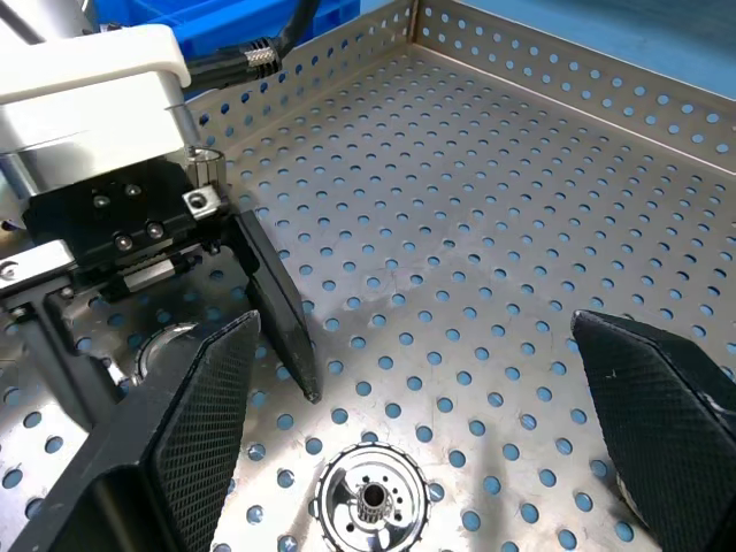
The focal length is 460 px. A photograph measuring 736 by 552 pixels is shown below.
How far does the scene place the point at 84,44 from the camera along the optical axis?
0.300 ft

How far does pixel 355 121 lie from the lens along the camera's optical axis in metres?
0.305

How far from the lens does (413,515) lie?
6.12 inches

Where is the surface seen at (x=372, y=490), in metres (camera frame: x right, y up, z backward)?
(0.004, -0.075, -0.160)

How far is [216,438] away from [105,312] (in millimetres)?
164

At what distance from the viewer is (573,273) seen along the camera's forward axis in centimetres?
23.5

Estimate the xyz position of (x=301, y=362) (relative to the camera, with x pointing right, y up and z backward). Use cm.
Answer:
(-2.4, -3.4, -18.0)

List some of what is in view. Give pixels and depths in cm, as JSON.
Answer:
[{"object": "roller", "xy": [370, 499], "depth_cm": 16.0}]

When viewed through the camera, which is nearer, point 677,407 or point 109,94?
point 677,407

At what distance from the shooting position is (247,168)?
0.270 metres

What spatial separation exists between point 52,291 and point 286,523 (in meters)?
0.110

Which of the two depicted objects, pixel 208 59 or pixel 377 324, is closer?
pixel 208 59

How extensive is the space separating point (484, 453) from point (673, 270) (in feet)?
0.499

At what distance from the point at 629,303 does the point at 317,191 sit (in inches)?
6.92

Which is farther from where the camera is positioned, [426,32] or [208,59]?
[426,32]

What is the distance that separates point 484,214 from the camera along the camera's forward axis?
0.258 m

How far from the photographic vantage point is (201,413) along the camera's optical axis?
0.070 m

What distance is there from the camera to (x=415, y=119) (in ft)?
1.019
